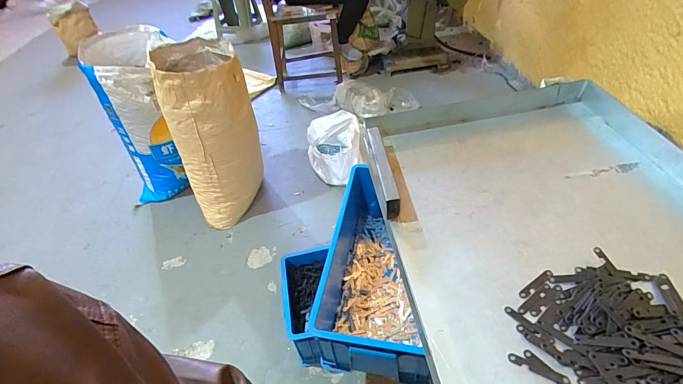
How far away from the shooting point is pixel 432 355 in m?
0.368

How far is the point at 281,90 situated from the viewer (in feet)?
8.735

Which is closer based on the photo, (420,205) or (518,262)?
(518,262)

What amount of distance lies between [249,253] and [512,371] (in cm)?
132.8

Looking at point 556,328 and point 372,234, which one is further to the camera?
point 372,234

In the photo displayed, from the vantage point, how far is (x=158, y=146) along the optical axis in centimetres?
159.1

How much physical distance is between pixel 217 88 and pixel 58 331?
1180mm

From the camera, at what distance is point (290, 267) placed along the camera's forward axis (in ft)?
4.039

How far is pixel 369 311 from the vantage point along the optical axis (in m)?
1.040

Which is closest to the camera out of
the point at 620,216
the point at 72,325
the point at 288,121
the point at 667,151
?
the point at 72,325

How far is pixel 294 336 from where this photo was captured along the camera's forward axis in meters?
1.006

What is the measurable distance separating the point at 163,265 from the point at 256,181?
0.530 meters

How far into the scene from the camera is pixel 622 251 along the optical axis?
1.376 feet

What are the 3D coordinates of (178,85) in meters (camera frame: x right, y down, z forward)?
(-0.558, -0.364, 1.229)

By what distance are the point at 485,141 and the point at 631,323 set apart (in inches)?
13.29

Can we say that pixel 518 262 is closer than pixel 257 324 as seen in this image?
Yes

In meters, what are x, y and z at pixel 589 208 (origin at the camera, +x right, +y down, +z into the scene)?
(0.330, 0.021, 0.477)

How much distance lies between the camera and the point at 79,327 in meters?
0.189

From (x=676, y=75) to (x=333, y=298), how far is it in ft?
5.188

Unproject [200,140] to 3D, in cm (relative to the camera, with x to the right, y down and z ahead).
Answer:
(-53.9, -19.5, 136.8)

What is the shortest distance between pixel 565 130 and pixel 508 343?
41.9 cm

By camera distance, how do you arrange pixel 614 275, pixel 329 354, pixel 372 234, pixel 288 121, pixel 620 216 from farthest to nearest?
pixel 288 121 → pixel 372 234 → pixel 329 354 → pixel 620 216 → pixel 614 275

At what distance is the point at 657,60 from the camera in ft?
4.946
